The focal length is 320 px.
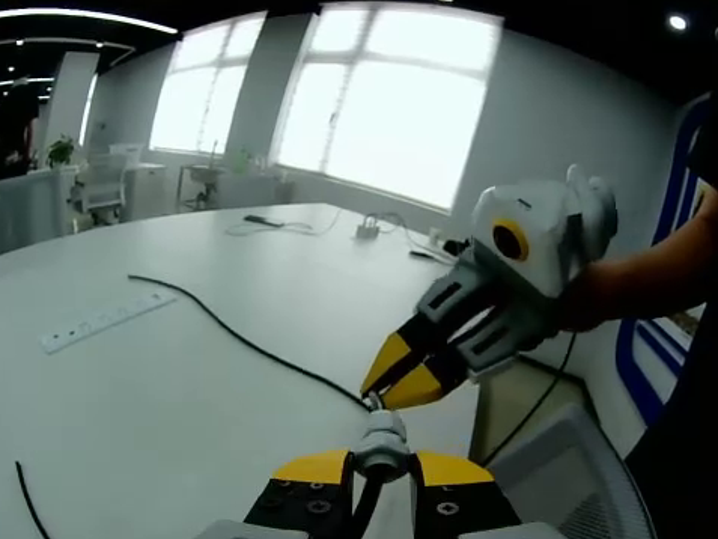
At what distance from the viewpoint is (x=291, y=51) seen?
8.747ft

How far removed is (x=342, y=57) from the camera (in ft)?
8.402

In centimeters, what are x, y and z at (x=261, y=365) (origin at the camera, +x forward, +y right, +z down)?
(44.5, -14.8, 13.9)

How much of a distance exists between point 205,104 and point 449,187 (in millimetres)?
3152

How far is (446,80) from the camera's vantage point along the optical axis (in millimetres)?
2220

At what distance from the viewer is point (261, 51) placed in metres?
2.800

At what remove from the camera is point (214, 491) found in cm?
23.0

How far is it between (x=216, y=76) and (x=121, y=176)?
1.675 meters

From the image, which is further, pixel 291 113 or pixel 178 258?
pixel 291 113

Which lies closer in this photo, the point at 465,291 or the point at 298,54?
the point at 465,291

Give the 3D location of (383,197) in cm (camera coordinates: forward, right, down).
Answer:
(259.5, 19.4, -59.7)

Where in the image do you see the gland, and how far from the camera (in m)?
(378, 452), 0.100 m

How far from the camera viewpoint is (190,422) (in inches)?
11.95

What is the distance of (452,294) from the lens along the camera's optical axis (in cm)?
22.2

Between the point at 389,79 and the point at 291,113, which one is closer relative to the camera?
the point at 389,79

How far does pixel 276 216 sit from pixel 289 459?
1321mm

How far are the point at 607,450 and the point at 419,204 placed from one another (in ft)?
7.908

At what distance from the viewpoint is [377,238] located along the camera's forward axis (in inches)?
60.81
